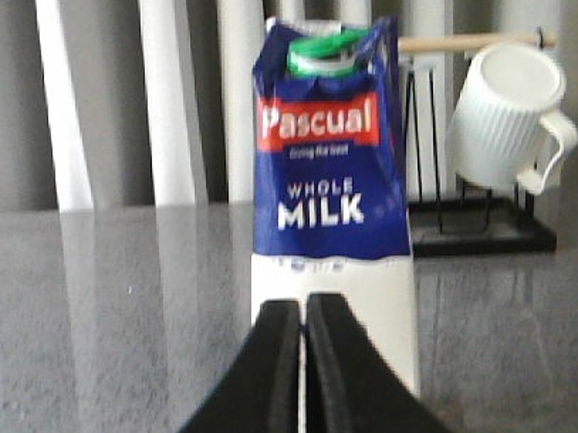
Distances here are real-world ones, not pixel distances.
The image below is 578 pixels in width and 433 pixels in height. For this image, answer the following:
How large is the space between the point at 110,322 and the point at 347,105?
0.288 m

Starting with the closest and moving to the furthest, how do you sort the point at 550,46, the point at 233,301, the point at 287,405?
the point at 287,405
the point at 233,301
the point at 550,46

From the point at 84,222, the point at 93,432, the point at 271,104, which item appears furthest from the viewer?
the point at 84,222

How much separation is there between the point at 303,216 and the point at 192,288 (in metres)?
0.282

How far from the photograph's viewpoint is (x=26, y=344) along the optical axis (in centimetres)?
47.7

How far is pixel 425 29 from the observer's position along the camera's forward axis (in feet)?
2.406

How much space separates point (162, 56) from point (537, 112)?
1.301ft

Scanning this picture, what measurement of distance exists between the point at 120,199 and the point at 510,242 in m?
0.434

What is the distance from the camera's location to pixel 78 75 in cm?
73.8

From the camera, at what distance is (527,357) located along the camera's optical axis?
423mm

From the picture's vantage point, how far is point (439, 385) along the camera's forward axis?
0.398 m

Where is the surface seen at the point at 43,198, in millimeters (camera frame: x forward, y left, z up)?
(807, 278, 22)

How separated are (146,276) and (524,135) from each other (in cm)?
32.6

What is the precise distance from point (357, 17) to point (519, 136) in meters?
0.257

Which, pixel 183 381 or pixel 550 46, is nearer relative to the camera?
pixel 183 381

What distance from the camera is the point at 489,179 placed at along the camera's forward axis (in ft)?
1.939

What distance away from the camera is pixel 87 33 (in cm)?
73.4

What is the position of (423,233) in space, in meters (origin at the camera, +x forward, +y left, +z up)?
(0.622, -0.121, -0.015)

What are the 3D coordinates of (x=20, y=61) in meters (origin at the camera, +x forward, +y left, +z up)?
(0.761, 0.290, 0.168)

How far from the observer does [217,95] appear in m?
0.778

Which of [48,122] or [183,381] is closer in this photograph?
[183,381]

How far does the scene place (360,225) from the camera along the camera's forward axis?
288 mm
